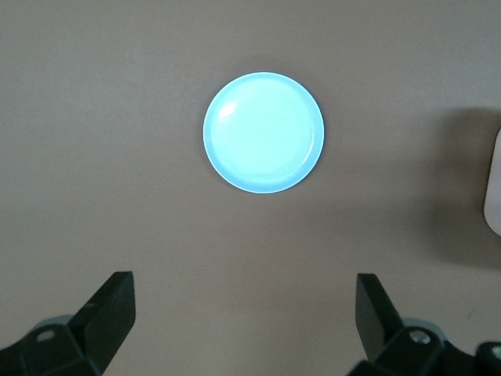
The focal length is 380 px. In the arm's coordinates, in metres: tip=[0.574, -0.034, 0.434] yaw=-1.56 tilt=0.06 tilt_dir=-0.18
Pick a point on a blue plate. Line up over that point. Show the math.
Blue plate: at (264, 123)
Where the gripper would land: (259, 182)
Gap right in the picture ≈ 0.008 m
Gap up in the picture ≈ 0.094 m
Picture right, in the arm's axes = (cos(yaw), sin(yaw)) = (cos(-1.56), sin(-1.56)) = (0.011, -1.000)
Picture up, in the arm's axes = (-sin(yaw), cos(yaw)) = (1.000, 0.011)
Move = gap right × picture right + gap up × picture up = 0.008 × (0.011, -1.000) + 0.094 × (1.000, 0.011) = (0.094, -0.007) m
Goal = tip + move = (0.574, -0.034) + (0.094, -0.007) = (0.668, -0.041) m
Distance to move = √(0.094² + (-0.007)²) = 0.094 m
Lined up already (within 0.02 m)? 0.094 ≥ 0.02, so no
